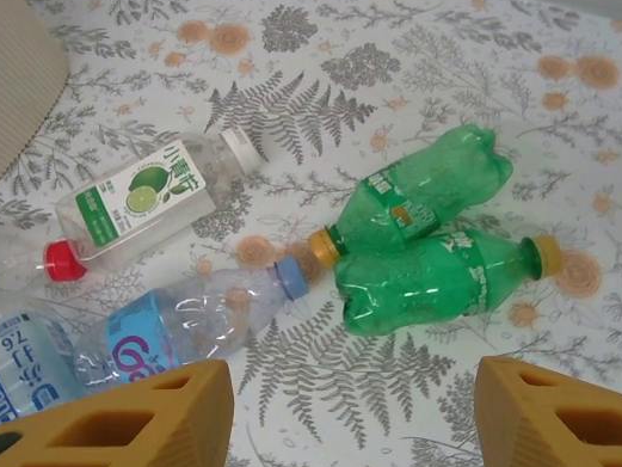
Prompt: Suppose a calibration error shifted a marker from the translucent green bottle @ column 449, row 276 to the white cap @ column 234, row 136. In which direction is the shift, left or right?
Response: left

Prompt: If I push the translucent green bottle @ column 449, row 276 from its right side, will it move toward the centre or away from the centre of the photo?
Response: toward the centre

